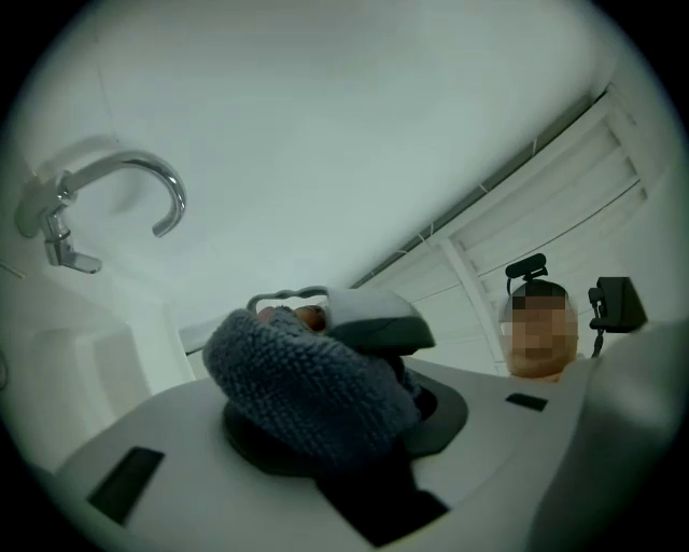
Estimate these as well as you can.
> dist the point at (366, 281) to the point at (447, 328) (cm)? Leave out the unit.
146
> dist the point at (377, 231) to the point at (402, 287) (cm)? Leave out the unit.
168
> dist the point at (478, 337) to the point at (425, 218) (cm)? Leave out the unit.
164
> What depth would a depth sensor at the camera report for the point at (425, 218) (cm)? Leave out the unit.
123
